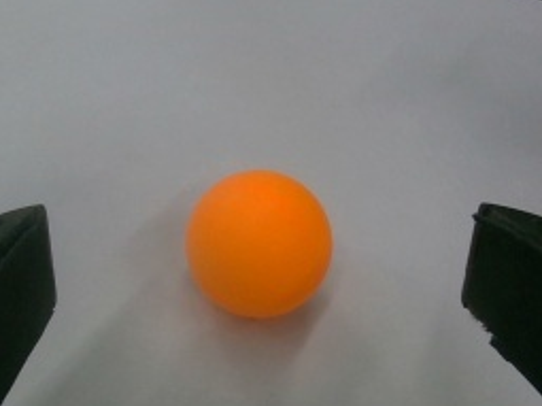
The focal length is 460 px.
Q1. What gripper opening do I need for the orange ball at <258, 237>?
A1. Approximately 3.6 cm

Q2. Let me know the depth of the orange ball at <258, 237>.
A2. Approximately 11.0 cm

